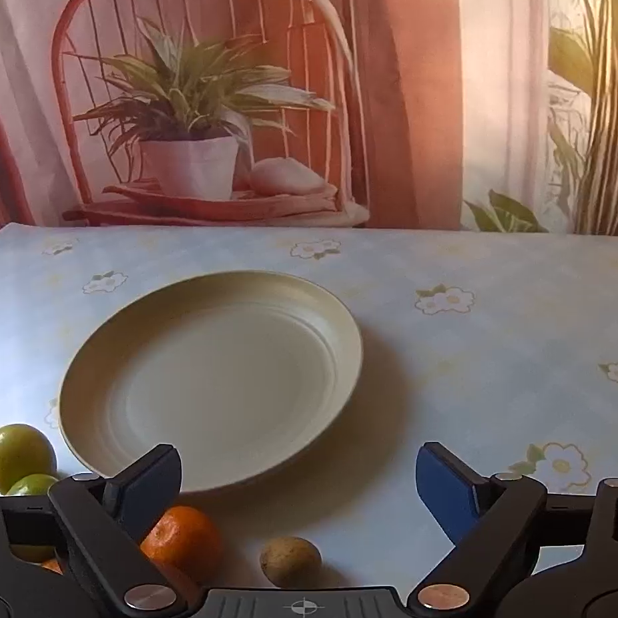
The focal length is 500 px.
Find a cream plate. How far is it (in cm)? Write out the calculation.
Pixel: (233, 369)
Endpoints: (66, 441), (355, 322)
Size in the image = sqrt((355 - 66)**2 + (441 - 322)**2) = 313 px
Actual size ~ 19.1 cm
Distance = focal length * actual size / size in the image = 500 * 19.1 / 313 = 30.5 cm
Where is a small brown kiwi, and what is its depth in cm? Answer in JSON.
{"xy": [289, 562], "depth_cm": 20.0}
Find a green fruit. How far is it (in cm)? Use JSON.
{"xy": [15, 453], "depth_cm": 24.1}
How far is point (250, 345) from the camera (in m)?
0.34
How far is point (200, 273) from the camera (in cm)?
43.5
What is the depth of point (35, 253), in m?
0.53
